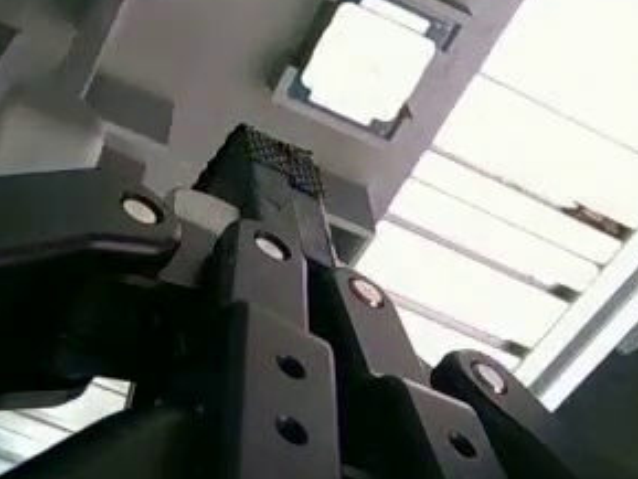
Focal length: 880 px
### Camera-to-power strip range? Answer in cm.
Power strip not visible

